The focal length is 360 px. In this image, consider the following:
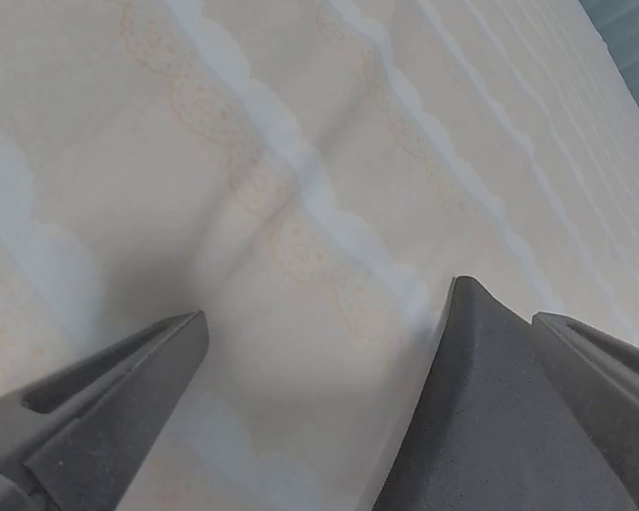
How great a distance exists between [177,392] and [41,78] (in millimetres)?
89

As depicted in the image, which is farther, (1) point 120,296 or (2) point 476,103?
(2) point 476,103

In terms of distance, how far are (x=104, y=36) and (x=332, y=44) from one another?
0.091 metres

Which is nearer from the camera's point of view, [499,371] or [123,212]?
[123,212]

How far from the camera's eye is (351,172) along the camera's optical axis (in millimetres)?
131

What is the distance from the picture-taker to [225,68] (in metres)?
0.108

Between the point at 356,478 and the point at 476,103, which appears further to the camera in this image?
the point at 476,103

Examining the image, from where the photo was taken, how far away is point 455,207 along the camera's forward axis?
0.160 meters

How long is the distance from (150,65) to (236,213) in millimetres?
53

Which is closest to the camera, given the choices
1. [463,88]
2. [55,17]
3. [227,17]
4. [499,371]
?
[55,17]

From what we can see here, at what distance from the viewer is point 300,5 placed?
129mm

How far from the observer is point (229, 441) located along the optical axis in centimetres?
9.6

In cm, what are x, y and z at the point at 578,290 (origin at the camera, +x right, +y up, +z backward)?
(18.3, -3.6, -22.5)

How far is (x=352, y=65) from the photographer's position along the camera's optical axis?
5.50 inches

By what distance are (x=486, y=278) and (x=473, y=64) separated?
14.1 cm

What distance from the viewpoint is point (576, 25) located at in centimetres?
49.9

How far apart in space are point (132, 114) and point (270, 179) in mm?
46

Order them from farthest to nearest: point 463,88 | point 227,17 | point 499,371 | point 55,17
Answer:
point 463,88
point 499,371
point 227,17
point 55,17

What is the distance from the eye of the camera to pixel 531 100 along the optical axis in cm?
24.2

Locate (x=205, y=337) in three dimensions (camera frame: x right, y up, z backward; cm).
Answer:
(-3.0, -2.2, -9.6)

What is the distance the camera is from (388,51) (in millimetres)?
153

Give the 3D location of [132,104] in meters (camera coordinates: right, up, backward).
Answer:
(-0.055, 0.040, -0.092)

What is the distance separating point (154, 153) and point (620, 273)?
0.402 meters
